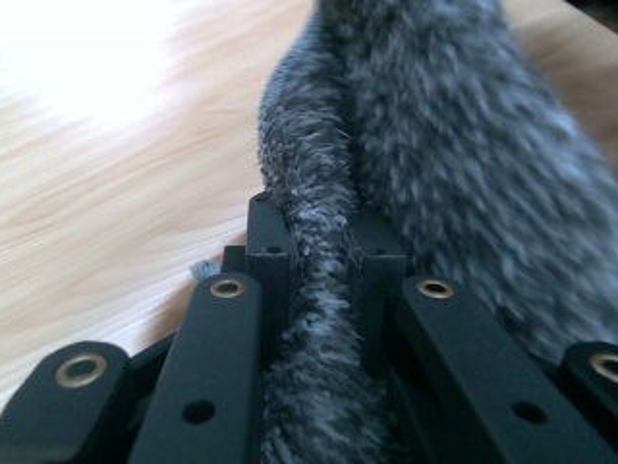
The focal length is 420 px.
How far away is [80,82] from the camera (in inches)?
10.78

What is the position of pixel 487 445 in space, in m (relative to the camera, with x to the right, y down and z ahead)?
(0.020, 0.024, 0.049)

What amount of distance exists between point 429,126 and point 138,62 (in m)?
0.262

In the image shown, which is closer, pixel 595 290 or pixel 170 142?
pixel 595 290

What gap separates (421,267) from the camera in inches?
3.80

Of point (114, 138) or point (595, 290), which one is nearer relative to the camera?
point (595, 290)

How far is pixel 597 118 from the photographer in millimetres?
323

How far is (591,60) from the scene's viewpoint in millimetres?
359

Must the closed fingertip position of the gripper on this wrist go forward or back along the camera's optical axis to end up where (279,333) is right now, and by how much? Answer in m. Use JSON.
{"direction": "back", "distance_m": 0.024}

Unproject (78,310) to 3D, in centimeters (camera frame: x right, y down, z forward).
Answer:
(-11.7, 4.0, 20.5)

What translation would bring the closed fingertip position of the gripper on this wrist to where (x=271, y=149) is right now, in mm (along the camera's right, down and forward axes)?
(-13, -24, 1)

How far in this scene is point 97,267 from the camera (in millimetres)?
216

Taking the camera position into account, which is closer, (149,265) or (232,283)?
(232,283)

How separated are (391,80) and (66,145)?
22.5cm

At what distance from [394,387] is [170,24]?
0.324 m

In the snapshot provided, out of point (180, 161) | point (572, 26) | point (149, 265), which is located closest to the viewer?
point (149, 265)

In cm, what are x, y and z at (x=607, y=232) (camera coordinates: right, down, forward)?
(5.8, 0.0, 8.5)

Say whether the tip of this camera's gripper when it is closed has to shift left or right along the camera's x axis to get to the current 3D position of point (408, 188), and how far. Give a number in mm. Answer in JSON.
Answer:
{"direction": "right", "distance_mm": 20}

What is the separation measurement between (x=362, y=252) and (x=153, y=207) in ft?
0.604

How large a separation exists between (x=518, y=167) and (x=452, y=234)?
19 mm

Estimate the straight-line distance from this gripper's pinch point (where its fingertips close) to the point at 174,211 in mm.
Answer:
151

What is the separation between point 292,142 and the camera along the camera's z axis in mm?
108

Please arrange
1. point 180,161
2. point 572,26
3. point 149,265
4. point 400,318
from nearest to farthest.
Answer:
point 400,318, point 149,265, point 180,161, point 572,26

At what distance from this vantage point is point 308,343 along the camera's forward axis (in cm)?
8.6

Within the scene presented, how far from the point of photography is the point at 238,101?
0.285 m

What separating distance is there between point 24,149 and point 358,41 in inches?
9.03

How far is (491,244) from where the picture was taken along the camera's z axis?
9.0 cm
